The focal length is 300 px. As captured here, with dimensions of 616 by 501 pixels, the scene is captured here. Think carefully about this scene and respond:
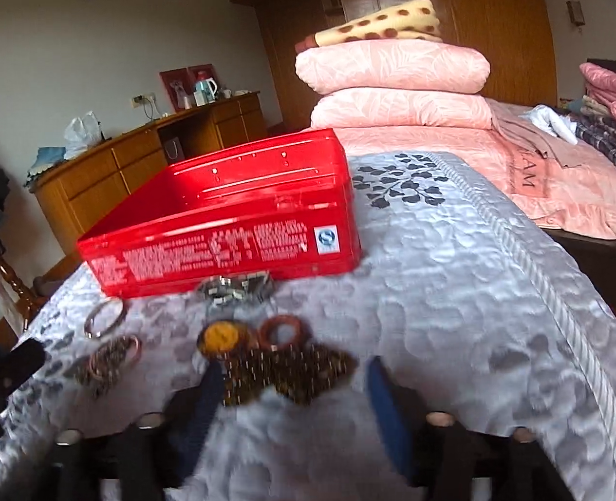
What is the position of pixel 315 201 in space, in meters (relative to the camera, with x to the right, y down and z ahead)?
(0.005, -0.032, 0.189)

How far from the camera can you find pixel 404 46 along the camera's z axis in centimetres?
76.9

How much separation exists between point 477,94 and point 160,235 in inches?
41.63

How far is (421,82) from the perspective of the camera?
803 millimetres

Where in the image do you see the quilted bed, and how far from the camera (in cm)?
[465,294], 17.4 cm

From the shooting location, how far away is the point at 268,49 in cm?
352.6

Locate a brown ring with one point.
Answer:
(280, 333)

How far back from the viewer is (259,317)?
19.3 centimetres

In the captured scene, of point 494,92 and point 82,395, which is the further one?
point 494,92

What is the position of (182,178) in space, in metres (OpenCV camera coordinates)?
(-0.183, -0.111, 0.407)

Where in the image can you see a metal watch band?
(236, 289)

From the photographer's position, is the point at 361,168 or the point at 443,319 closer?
the point at 443,319

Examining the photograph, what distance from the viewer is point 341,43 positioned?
2.821 feet

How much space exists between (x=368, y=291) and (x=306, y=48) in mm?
1065

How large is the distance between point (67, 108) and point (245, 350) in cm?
227.4

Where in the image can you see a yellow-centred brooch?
[219,338]

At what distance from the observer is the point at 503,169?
0.65 meters

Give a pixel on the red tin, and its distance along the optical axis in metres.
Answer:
[222, 226], 0.200 metres

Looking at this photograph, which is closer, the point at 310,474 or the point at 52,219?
the point at 310,474

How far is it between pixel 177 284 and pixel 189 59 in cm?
310.6

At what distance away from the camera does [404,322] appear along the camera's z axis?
0.545 ft

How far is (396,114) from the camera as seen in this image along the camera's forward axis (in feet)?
2.90
